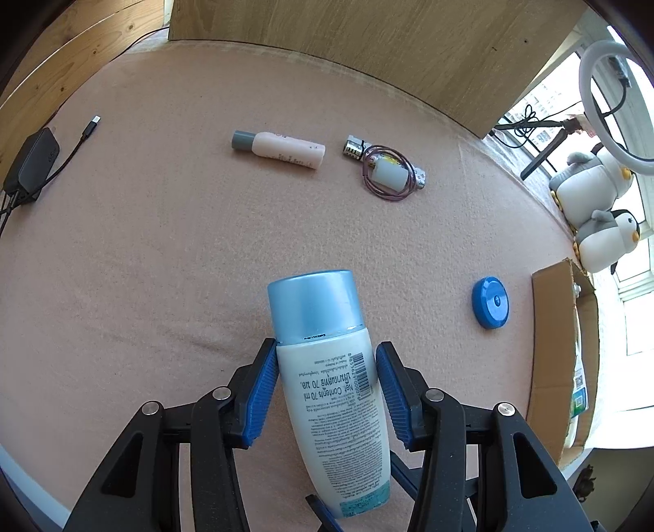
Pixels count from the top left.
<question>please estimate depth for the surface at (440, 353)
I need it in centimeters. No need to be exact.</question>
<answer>17 centimeters, roughly.</answer>
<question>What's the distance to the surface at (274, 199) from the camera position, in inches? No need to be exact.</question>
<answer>Its depth is about 7 inches.</answer>
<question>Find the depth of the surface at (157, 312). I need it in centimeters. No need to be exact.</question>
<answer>12 centimeters from the camera.</answer>
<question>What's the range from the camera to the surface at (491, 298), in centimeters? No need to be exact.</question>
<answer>I'd say 19 centimeters.</answer>
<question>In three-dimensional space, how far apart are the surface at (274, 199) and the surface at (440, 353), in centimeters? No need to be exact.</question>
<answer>17 centimeters</answer>
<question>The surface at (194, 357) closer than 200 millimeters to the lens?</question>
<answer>Yep.</answer>
